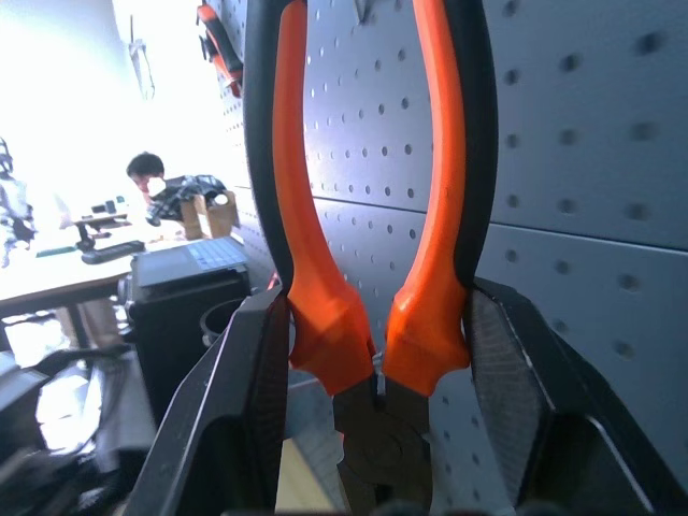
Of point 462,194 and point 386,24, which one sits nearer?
point 462,194

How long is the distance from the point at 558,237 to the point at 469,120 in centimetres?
9.6

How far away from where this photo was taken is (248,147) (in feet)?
0.274

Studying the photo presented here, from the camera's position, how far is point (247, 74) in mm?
80

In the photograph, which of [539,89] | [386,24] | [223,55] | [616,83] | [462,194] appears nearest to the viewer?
[462,194]

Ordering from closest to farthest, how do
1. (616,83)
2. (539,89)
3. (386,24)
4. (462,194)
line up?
1. (462,194)
2. (616,83)
3. (539,89)
4. (386,24)

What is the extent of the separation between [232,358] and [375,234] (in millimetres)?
220

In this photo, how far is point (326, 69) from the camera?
0.297 meters

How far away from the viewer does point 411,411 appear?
0.306ft

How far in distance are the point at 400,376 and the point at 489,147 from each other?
51 mm

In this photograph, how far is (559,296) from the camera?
15.9 cm

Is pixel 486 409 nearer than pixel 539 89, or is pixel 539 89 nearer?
pixel 486 409

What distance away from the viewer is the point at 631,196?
0.128 m

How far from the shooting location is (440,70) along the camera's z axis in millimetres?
78

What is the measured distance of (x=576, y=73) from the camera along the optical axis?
0.437 feet

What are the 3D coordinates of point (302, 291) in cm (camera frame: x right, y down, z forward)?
(-0.7, 0.7, 9.0)

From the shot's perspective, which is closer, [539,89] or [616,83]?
[616,83]

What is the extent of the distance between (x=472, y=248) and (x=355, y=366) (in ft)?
0.115

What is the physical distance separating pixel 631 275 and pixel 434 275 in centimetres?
8.8

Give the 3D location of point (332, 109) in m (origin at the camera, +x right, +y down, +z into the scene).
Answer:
(-0.004, -0.106, 0.303)

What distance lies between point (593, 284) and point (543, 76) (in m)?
0.074

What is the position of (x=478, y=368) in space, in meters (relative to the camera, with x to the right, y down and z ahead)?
(0.030, 0.023, 0.089)

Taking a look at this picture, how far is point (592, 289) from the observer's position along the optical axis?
0.147 m
